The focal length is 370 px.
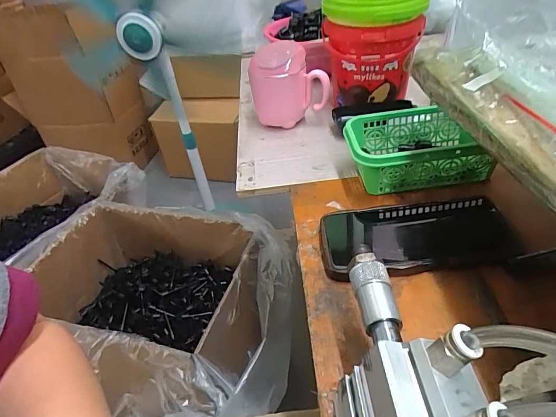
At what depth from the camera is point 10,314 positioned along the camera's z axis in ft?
0.758

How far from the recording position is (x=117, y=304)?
34.42 inches

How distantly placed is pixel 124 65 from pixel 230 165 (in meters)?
0.590

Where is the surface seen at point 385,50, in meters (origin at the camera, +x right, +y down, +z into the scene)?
(0.135, -0.198, 0.458)

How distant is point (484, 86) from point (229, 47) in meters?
1.495

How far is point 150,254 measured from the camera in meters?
0.950

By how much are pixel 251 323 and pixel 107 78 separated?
1.364m

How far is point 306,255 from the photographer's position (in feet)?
1.119

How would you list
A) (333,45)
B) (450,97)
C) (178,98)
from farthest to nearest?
1. (178,98)
2. (333,45)
3. (450,97)

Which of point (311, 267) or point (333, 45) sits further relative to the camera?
point (333, 45)

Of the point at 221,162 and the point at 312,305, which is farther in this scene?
the point at 221,162

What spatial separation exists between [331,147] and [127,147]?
156.0 centimetres

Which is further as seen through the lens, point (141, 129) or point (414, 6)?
point (141, 129)

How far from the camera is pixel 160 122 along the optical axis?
1631mm

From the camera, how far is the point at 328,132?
1.679ft

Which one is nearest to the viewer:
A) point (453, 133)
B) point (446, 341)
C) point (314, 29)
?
point (446, 341)

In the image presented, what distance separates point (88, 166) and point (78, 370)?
3.365ft

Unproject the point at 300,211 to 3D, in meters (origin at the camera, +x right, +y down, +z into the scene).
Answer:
(0.024, 0.003, 0.387)

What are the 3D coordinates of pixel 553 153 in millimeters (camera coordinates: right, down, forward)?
(141, -28, 184)

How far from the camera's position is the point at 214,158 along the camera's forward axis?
1563mm

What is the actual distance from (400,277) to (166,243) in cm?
71.1

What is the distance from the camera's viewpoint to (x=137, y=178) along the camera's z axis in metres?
1.051

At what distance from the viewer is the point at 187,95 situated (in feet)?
5.504
